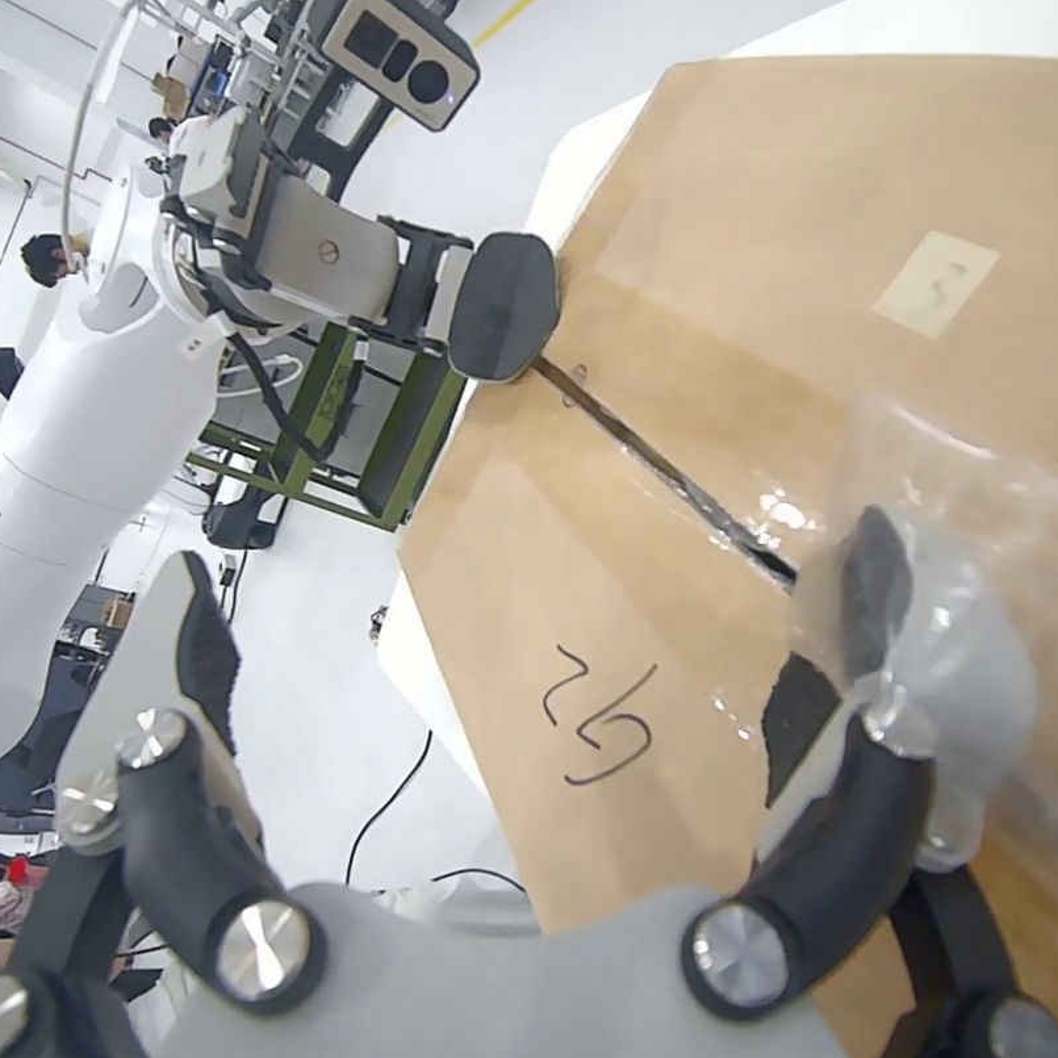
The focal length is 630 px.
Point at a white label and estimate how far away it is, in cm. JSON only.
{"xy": [944, 272], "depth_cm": 12.3}
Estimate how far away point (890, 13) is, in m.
0.339
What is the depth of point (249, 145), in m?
0.192
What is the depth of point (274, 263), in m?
0.229
